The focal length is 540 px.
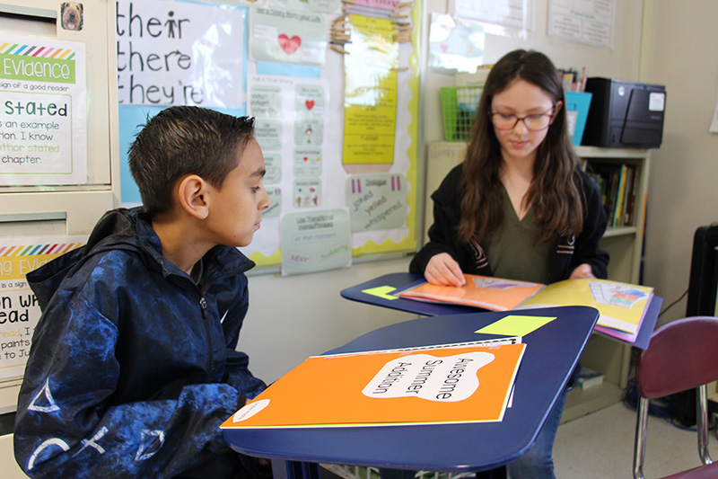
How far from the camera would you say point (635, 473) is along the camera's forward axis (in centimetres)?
132

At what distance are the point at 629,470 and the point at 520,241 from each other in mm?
1085

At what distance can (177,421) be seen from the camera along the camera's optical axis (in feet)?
2.77

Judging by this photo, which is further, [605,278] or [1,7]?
[605,278]

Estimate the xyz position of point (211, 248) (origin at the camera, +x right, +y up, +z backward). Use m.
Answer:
(-0.30, -0.02, -1.07)

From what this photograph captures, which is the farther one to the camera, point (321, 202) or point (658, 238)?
point (658, 238)

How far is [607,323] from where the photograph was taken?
112 centimetres

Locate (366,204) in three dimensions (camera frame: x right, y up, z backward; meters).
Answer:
(0.03, 0.13, -2.04)

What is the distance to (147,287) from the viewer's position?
3.00ft

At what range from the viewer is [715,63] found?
8.54ft

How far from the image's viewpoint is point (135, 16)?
1484mm

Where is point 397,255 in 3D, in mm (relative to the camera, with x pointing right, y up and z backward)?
(155, -66, -2176)

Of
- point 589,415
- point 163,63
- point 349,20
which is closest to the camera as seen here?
point 163,63

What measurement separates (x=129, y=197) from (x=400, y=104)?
106cm

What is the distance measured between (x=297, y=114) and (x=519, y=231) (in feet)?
2.71

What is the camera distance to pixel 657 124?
2.43 metres

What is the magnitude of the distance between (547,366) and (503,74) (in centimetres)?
113

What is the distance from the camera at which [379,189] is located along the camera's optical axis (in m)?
2.07

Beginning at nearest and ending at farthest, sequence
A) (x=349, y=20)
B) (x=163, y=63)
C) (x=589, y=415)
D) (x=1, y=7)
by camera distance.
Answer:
(x=1, y=7), (x=163, y=63), (x=349, y=20), (x=589, y=415)

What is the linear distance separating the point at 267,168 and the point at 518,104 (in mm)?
819

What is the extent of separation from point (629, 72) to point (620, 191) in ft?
2.65

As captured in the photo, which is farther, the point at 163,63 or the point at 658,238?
the point at 658,238

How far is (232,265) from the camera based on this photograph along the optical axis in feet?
3.55
